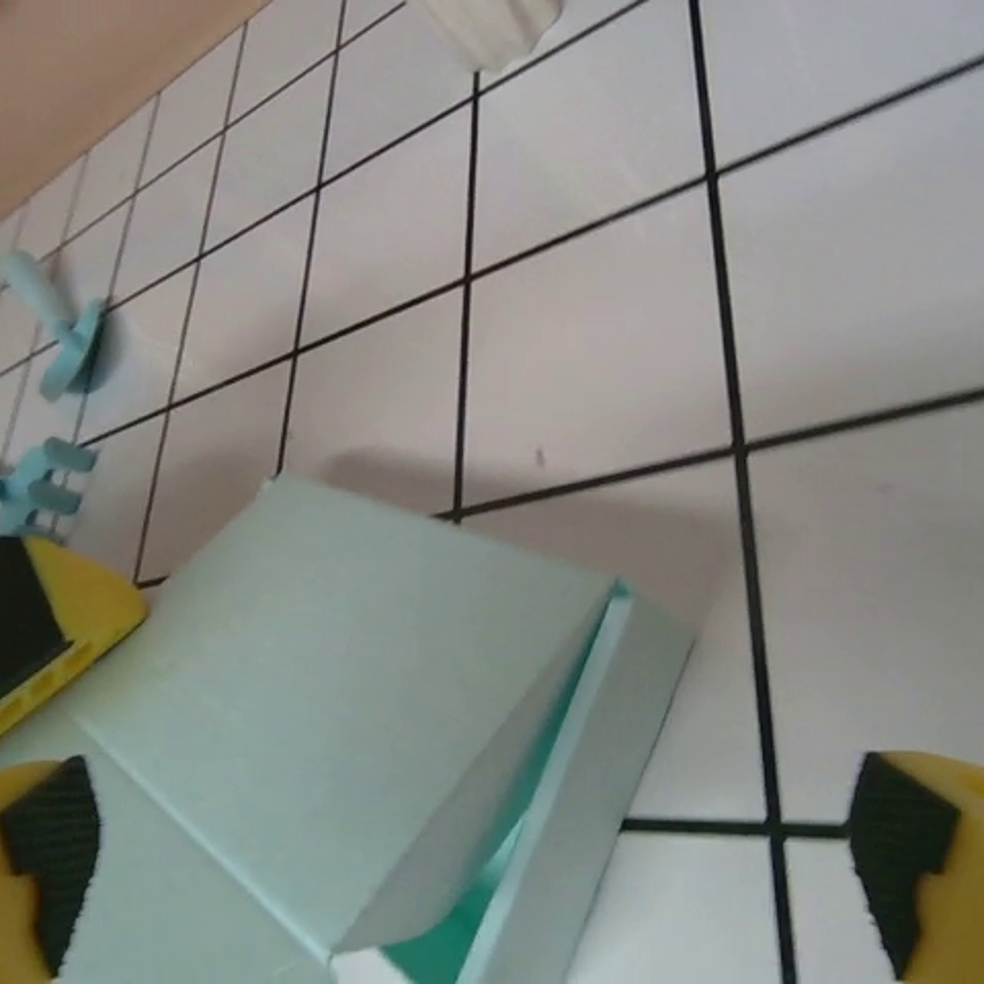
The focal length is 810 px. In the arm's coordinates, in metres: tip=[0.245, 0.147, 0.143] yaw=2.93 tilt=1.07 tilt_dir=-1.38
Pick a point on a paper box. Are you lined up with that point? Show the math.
Paper box: pixel (374, 726)
Where the gripper would land if it went straight down: (794, 852)
Gap right in the picture ≈ -0.070 m
Gap up in the picture ≈ 0.027 m
Picture right, in the arm's axes = (cos(yaw), sin(yaw)) = (cos(2.93), sin(2.93)) = (-0.978, 0.210)
Picture up, in the arm's axes = (-sin(yaw), cos(yaw)) = (-0.210, -0.978)
Move = gap right × picture right + gap up × picture up = -0.070 × (-0.978, 0.210) + 0.027 × (-0.210, -0.978) = (0.063, -0.041) m
New position = tip + move = (0.245, 0.147) + (0.063, -0.041) = (0.308, 0.106) m
Distance to move = √(0.063² + (-0.041)²) = 0.075 m
Lined up (within 0.02 m)? 0.075 ≥ 0.02, so no
